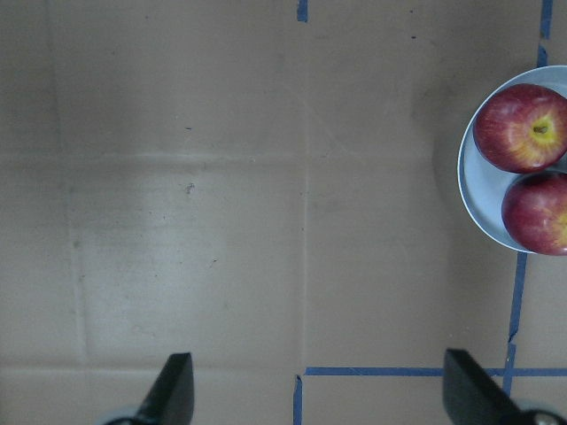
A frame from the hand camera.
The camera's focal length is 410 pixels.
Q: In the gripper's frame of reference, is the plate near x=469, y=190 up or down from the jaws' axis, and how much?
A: 5.5 cm up
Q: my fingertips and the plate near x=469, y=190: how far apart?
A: 31.0 cm
